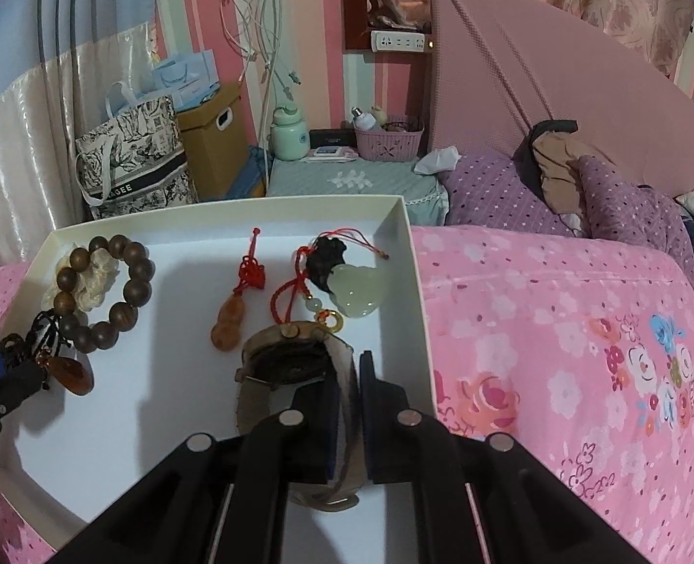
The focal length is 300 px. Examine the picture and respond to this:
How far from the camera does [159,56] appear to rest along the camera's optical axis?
0.58m

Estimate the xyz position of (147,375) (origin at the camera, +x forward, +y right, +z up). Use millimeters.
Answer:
(143, -118, -55)

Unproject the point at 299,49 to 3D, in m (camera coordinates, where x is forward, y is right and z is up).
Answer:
(0.643, -0.132, 0.645)

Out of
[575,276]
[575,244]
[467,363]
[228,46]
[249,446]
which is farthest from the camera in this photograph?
[228,46]

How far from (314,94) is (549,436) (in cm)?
92.6

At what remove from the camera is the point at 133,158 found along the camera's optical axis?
44.8 cm

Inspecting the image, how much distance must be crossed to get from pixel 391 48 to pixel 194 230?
75.0cm

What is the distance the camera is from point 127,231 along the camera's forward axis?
0.19m

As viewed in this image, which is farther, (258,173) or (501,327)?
(258,173)

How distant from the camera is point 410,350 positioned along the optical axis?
0.428 ft

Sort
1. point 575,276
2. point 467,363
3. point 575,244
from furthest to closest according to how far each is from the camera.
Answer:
point 575,244
point 575,276
point 467,363

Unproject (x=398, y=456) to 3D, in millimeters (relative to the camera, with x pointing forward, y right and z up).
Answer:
(64, 13, -43)

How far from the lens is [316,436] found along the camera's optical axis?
70 mm

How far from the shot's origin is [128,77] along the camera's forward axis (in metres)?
0.58

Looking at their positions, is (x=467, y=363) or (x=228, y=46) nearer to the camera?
(x=467, y=363)

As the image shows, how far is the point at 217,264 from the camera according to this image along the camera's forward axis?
0.19 meters

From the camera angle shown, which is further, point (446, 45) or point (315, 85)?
point (315, 85)

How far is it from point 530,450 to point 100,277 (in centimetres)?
28.4

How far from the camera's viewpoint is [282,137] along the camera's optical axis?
30.67 inches

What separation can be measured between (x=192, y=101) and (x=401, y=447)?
779 mm

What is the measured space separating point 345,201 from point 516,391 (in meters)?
0.14

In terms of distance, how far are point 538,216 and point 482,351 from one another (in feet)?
1.99

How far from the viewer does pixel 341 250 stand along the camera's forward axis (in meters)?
0.17
